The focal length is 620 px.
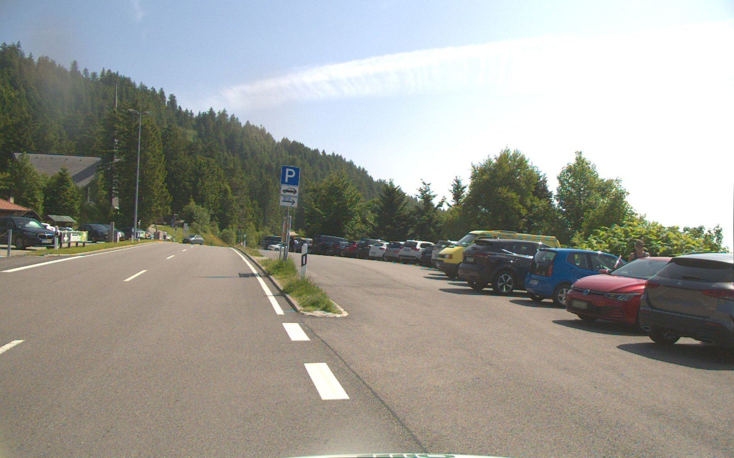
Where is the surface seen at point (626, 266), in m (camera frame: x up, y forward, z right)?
(-0.86, 13.34, 5.49)

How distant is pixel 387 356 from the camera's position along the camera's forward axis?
755 cm

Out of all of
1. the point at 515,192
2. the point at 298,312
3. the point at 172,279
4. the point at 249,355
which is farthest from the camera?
the point at 515,192

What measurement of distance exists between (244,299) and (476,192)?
35.2m

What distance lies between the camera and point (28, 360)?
677 cm

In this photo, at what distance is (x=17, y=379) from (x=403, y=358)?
4.05 m

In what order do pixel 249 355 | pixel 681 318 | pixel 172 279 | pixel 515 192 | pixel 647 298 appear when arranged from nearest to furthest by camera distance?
pixel 249 355 < pixel 681 318 < pixel 647 298 < pixel 172 279 < pixel 515 192

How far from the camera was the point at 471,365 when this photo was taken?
7.49 m

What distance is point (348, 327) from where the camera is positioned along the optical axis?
9758 millimetres

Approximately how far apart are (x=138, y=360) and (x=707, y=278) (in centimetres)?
806

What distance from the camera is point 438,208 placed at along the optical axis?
6487 cm

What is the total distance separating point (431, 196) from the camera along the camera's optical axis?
2544 inches

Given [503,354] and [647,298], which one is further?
[647,298]

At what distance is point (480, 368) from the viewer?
7240mm

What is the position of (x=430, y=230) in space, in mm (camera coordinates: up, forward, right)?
(-515, 64597, 5979)

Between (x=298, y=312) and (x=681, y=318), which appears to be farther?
(x=298, y=312)

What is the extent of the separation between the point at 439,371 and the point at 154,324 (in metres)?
4.78

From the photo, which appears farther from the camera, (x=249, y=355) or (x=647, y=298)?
(x=647, y=298)

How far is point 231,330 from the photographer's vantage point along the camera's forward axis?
29.9 ft

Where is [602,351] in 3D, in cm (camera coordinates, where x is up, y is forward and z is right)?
(-178, 909, 338)

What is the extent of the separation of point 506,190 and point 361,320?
35.8 meters

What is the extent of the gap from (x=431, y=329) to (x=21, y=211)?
83461 mm

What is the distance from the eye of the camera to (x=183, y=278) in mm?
17397
